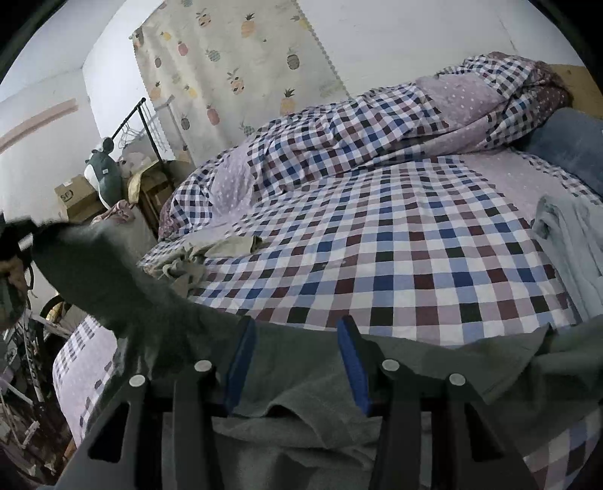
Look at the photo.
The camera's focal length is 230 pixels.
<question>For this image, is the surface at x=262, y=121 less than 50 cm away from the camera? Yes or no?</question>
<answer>no</answer>
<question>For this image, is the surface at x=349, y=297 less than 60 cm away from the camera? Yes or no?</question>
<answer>yes</answer>
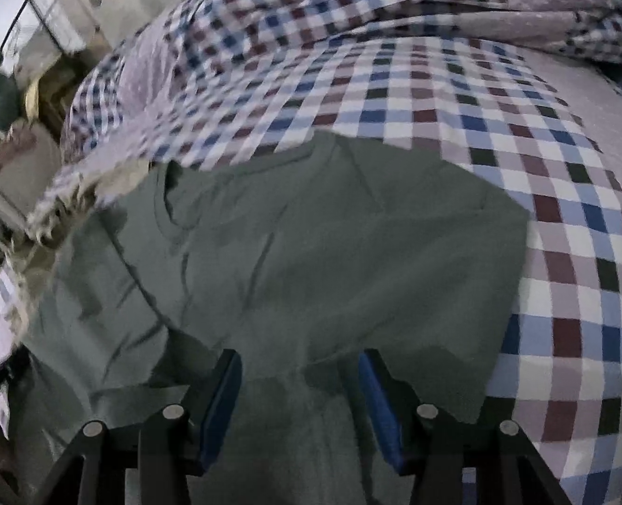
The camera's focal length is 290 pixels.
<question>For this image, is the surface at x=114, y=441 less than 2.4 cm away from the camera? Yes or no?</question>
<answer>no</answer>
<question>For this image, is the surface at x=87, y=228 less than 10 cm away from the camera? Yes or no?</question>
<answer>no</answer>
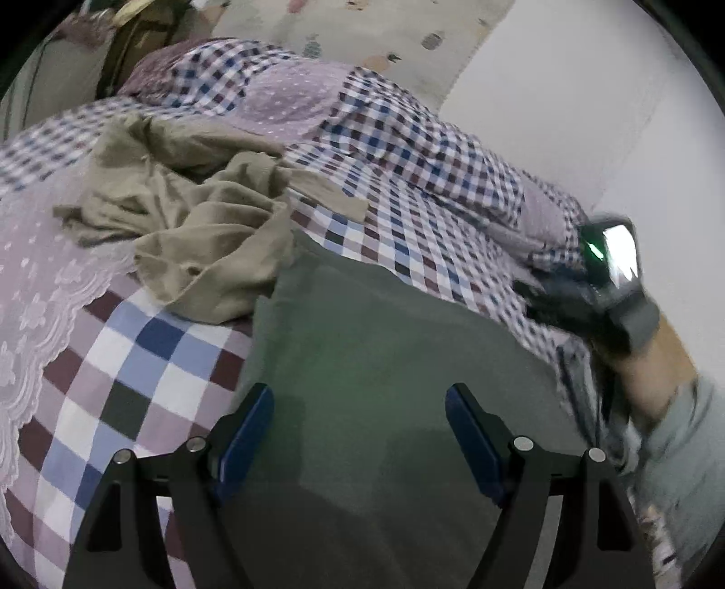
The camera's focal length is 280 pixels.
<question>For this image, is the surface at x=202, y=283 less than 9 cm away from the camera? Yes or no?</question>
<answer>no</answer>
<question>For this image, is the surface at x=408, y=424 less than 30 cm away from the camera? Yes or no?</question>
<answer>yes</answer>
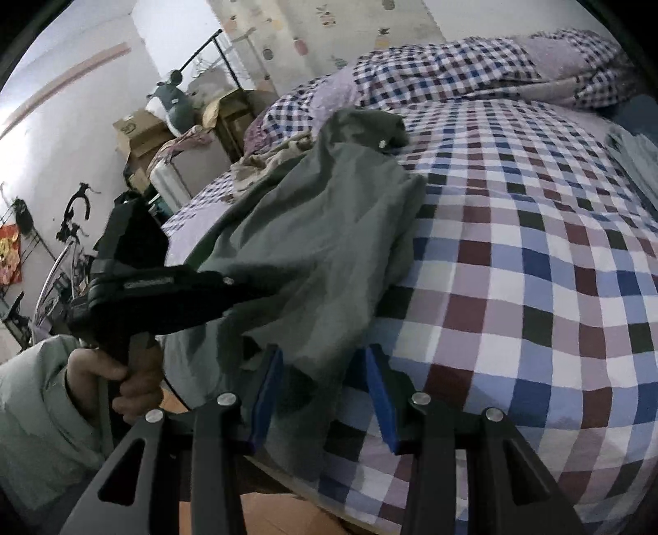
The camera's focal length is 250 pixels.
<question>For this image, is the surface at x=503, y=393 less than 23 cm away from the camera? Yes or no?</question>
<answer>yes</answer>
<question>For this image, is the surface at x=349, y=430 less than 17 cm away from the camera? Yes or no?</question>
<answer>yes</answer>
